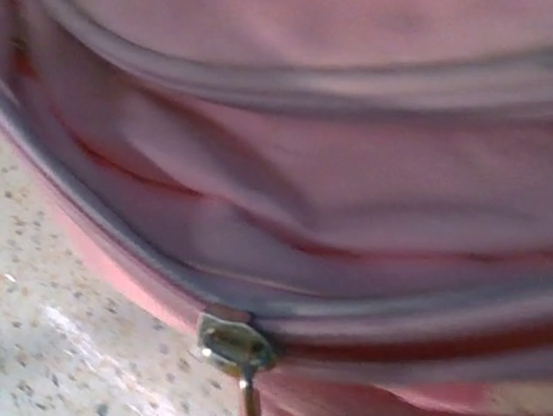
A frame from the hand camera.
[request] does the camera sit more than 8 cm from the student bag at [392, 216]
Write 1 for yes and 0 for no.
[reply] 1
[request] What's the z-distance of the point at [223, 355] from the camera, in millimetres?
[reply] Around 115 mm.
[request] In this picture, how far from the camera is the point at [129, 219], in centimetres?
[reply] Roughly 13.7 cm.
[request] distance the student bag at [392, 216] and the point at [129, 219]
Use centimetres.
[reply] Best guess: 6.3 cm.
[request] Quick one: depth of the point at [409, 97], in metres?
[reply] The point at [409, 97] sits about 0.134 m away.
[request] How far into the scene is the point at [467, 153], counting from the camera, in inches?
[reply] The point at [467, 153] sits about 5.2 in away.
